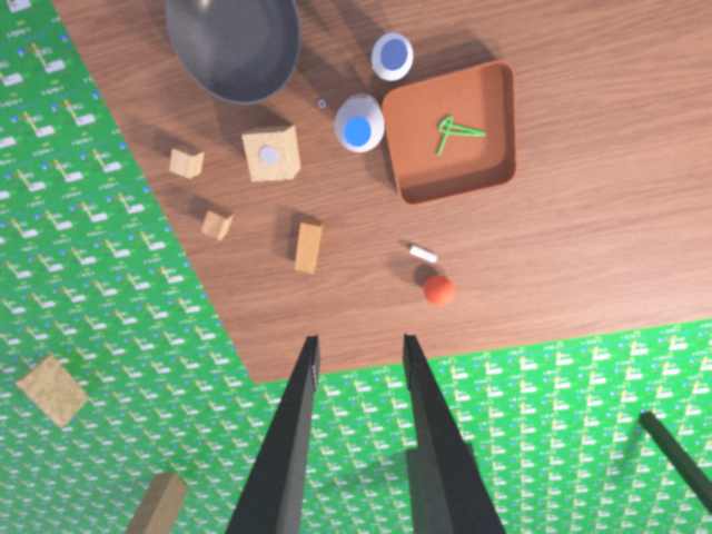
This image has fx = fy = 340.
* **pixel x=263, y=8 distance to camera (centimeters):** 46
* **measured depth of the block near x=308, y=245 (centimeters):** 61
* **viewer distance to the bowl near x=236, y=45 (centimeters):** 49
* **estimated depth of the coin near x=268, y=155 (centimeters):** 49
* **depth of pixel x=234, y=422 (centimeters):** 226
* **the tray near x=458, y=154 z-depth (centimeters):** 55
* **pixel x=348, y=427/the bottle near x=358, y=125 farther from lens:** pixel x=348, y=427
